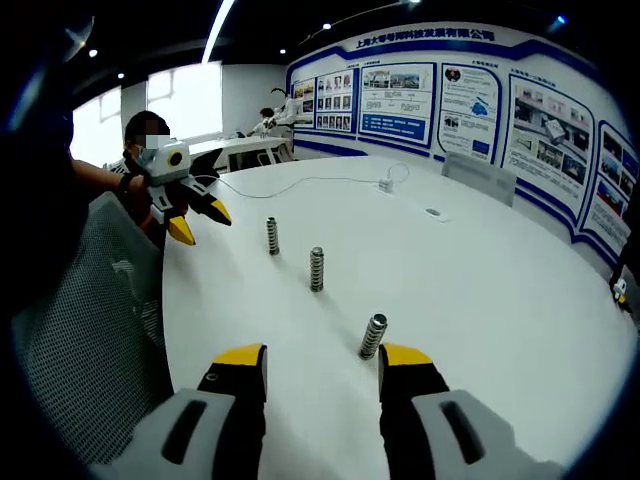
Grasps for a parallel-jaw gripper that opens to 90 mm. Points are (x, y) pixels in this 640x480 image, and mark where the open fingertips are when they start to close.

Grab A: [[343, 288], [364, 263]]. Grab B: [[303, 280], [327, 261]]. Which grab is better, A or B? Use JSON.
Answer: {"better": "B", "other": "misses"}

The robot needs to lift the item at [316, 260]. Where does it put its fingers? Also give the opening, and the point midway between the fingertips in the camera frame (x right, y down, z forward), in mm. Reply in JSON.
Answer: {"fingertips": [[309, 278], [325, 264]], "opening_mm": 32, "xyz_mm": [-7, 28, 247]}

